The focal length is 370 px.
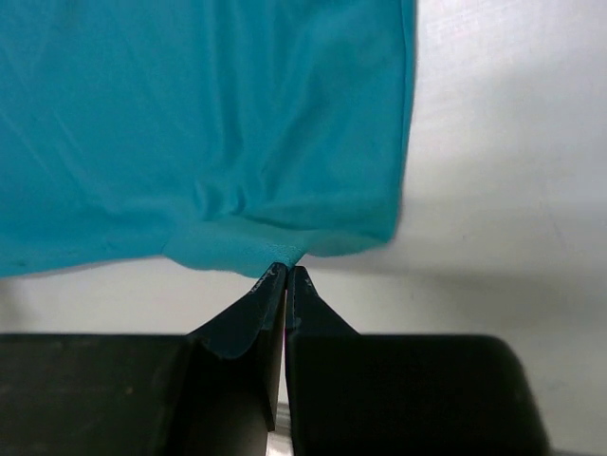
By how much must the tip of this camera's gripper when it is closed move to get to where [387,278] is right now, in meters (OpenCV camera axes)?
(0.059, 0.012, 0.087)

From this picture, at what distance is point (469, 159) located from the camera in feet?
0.640

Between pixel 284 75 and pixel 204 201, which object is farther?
pixel 204 201

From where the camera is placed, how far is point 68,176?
0.356 metres

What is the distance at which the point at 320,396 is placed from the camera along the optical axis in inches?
1.31

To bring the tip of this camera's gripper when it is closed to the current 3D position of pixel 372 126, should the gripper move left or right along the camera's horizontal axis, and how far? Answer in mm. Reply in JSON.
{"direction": "right", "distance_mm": 46}

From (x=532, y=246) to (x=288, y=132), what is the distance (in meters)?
0.153

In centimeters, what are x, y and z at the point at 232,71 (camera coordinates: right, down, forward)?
(-4.7, -10.6, 24.3)

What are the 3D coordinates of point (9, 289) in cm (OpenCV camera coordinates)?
(-39.3, 7.4, 49.1)

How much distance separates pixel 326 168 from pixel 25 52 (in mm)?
311

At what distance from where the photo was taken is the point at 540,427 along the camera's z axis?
31 millimetres

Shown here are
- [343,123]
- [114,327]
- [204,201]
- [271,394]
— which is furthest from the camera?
[114,327]

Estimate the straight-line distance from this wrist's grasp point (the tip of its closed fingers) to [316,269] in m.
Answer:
0.110

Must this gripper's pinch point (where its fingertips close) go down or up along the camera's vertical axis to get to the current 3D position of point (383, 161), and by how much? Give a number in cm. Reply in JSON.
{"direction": "up", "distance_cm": 5.8}

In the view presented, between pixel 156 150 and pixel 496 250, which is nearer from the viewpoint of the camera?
pixel 496 250

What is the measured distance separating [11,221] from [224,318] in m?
0.468

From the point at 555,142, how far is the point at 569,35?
0.046 metres

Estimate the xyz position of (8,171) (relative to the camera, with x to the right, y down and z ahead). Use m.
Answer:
(-0.324, -0.068, 0.401)

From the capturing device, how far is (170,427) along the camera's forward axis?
0.035m

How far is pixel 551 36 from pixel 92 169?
13.81 inches

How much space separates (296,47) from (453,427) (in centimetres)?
22.8

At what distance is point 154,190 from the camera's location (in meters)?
0.308

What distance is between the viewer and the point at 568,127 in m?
0.172

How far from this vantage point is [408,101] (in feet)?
0.655

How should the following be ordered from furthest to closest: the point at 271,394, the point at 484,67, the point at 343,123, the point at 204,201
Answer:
the point at 204,201 > the point at 343,123 > the point at 484,67 > the point at 271,394

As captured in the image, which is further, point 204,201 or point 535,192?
point 204,201

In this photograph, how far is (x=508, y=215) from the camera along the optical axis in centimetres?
19.4
